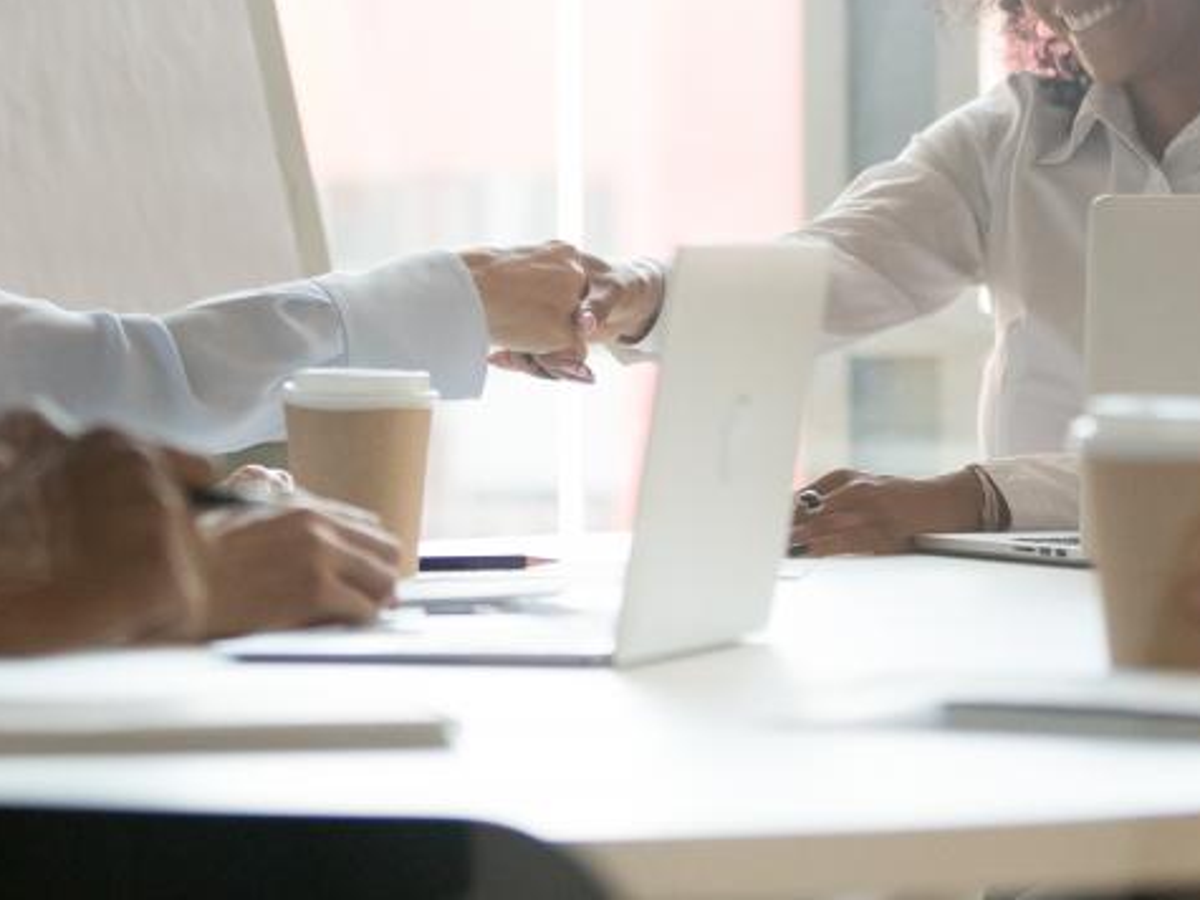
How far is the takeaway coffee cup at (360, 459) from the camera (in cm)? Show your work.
Endpoints: (407, 371), (408, 573)
Physical size ≈ 10.8 cm
Apparent size = sqrt((408 - 407)^2 + (573 - 371)^2) = 202 px
Focal length ≈ 4770 px
Distance from the camera = focal length * physical size / apparent size = 4770 * 10.8 / 202 = 255.0 cm
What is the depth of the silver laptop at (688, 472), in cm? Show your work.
Endpoints: (329, 663), (812, 242)
Physical size ≈ 29.9 cm
Apparent size = sqrt((812 - 329)^2 + (663 - 242)^2) = 641 px
Distance from the camera = focal length * physical size / apparent size = 4770 * 29.9 / 641 = 222.5 cm
